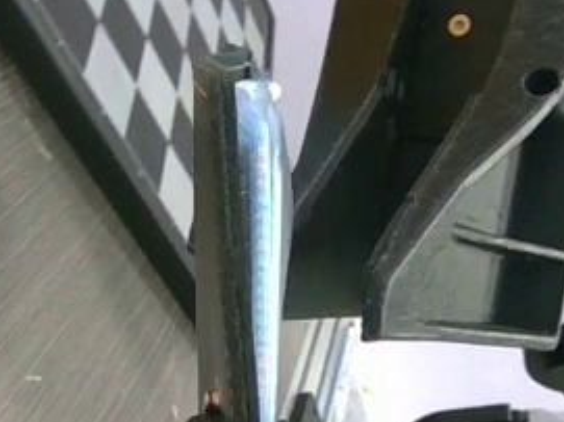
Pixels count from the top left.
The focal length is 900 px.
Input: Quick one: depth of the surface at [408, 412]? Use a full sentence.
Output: The range from the camera to the surface at [408, 412] is 874 millimeters.
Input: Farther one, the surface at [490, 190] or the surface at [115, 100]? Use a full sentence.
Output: Checking the surface at [490, 190] against the surface at [115, 100], the farther from the camera turns out to be the surface at [115, 100].
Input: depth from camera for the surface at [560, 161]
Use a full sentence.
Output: The picture puts the surface at [560, 161] at a depth of 231 millimeters.
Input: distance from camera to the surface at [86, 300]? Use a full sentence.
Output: Measured from the camera, the surface at [86, 300] is 368 millimeters away.
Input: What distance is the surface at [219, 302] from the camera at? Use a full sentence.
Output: In camera coordinates, the surface at [219, 302] has a depth of 121 millimeters.
